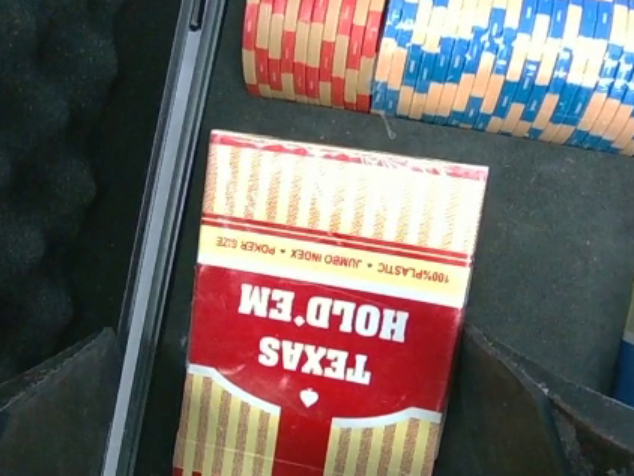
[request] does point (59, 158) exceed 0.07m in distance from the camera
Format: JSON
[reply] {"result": true}
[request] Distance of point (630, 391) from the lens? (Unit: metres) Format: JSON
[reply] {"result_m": 0.14}
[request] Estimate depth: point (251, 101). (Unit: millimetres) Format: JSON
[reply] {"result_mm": 163}
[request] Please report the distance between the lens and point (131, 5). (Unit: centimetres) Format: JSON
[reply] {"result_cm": 16}
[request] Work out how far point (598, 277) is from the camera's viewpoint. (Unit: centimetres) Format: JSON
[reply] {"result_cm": 15}
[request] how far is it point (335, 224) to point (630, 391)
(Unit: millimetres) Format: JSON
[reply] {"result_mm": 80}
